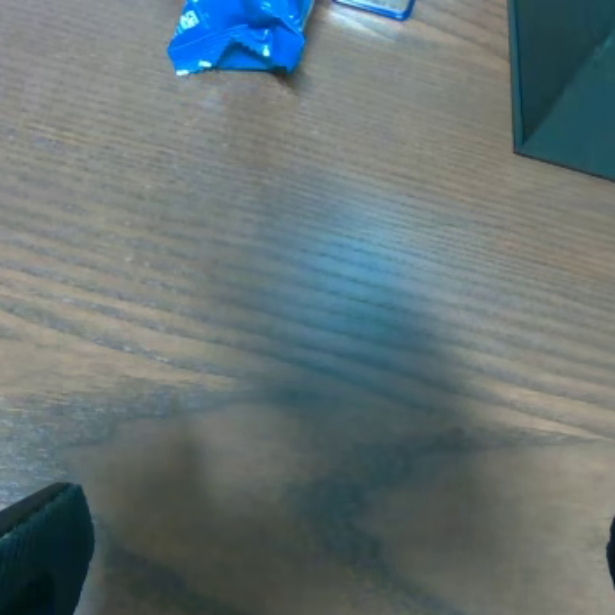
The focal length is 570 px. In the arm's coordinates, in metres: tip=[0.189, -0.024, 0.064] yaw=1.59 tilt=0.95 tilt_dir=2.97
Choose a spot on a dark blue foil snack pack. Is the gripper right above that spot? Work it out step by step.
Dark blue foil snack pack: at (234, 34)
Going straight down, the gripper lands at: (272, 551)
Offset right in the picture ≈ -0.030 m
Offset up in the picture ≈ 0.193 m
Picture right, in the arm's axes = (cos(yaw), sin(yaw)) = (cos(1.59), sin(1.59)) = (-0.019, 1.000)
Picture up, in the arm's axes = (-sin(yaw), cos(yaw)) = (-1.000, -0.019)
Move = offset right × picture right + offset up × picture up = -0.030 × (-0.019, 1.000) + 0.193 × (-1.000, -0.019) = (-0.192, -0.034) m
Target = tip + move = (0.189, -0.024) + (-0.192, -0.034) = (-0.003, -0.058) m
Length of the move = √((-0.192)² + (-0.034)²) = 0.195 m
Lined up (within 0.02 m)? 0.195 ≥ 0.02, so no
